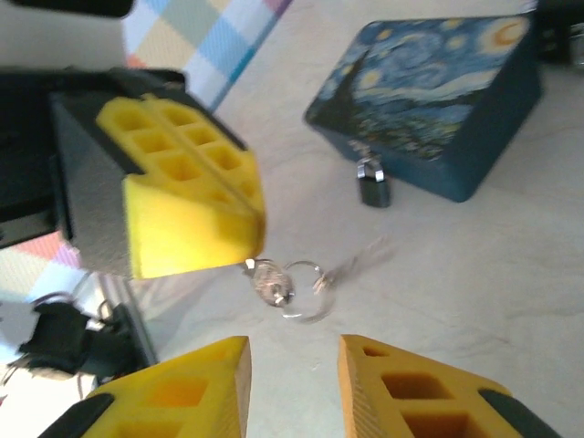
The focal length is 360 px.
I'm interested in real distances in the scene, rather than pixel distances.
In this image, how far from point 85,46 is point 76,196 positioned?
2.48 inches

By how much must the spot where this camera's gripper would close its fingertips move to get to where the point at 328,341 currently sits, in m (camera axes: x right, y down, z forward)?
(0.037, 0.077, 0.238)

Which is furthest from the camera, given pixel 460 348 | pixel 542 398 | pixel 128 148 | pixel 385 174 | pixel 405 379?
pixel 385 174

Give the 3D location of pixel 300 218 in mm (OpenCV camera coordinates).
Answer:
(15, -2, 424)

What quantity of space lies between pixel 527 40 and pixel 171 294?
50.5 cm

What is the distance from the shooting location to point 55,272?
0.752 m

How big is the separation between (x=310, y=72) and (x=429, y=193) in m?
0.313

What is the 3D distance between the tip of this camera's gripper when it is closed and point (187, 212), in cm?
4.7

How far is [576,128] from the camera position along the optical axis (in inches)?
10.76

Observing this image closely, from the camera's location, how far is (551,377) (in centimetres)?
22.1

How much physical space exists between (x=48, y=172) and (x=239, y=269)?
1.121 feet

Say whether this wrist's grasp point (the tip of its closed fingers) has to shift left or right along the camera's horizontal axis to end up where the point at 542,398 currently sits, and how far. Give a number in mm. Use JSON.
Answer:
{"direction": "right", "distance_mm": 156}

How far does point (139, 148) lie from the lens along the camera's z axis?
10.2cm

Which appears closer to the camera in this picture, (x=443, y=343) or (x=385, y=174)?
(x=443, y=343)

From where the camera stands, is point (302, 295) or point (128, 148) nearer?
point (128, 148)

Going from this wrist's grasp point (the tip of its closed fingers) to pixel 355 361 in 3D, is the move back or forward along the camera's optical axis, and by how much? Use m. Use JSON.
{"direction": "back", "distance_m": 0.019}

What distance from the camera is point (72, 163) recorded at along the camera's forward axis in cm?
10.7

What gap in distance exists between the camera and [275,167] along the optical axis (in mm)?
501

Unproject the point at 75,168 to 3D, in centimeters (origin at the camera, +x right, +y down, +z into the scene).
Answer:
(-6.4, -1.6, 10.7)

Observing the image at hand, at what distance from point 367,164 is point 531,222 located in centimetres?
14.0

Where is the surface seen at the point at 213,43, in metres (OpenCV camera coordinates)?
(-0.154, -0.366, 0.736)

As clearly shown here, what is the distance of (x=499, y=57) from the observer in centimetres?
25.4

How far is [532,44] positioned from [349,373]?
294mm

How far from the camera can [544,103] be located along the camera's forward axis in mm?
297

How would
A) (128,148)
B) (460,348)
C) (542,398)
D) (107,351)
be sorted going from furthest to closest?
1. (107,351)
2. (460,348)
3. (542,398)
4. (128,148)

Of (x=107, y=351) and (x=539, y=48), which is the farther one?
(x=107, y=351)

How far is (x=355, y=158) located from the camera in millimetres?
380
